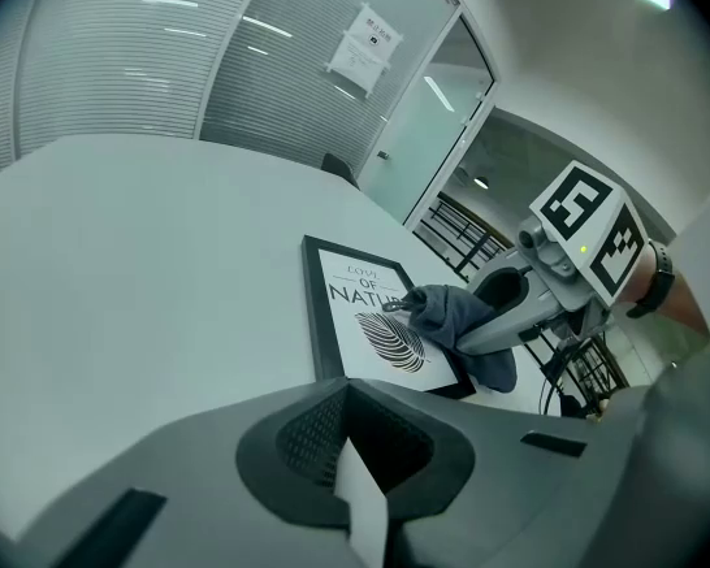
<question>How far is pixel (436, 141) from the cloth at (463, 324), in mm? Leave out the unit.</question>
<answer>2307</answer>
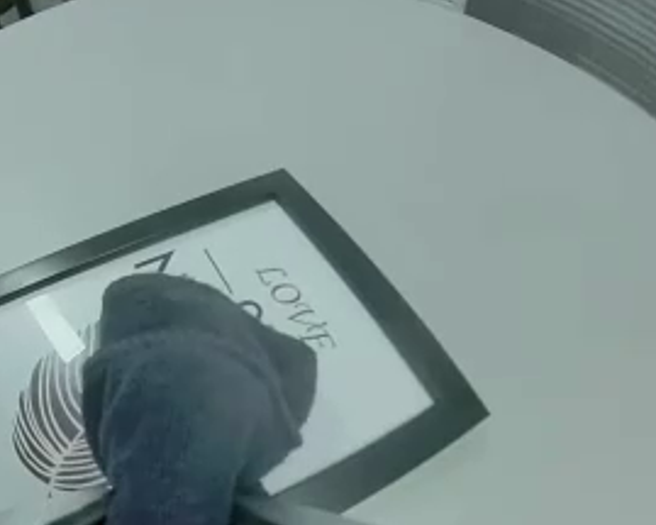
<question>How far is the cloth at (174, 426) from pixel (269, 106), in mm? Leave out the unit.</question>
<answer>255</answer>
